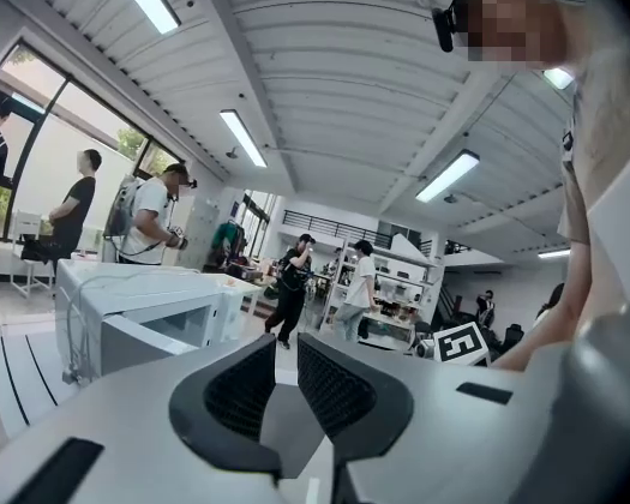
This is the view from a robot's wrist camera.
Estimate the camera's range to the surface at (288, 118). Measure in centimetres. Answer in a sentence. The surface at (288, 118) appears at a camera distance of 198.6 centimetres.
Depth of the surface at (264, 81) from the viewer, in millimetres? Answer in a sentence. The distance between the lens and the surface at (264, 81) is 1422 millimetres.
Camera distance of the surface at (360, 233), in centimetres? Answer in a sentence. The distance between the lens and the surface at (360, 233) is 496.8 centimetres.
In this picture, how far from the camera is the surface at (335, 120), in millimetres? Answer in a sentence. In this image, the depth of the surface at (335, 120) is roughly 1913 millimetres.
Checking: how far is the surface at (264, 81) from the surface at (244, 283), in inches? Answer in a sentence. The direct distance between the surface at (264, 81) and the surface at (244, 283) works out to 92.3 inches.
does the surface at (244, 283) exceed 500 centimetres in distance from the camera No.
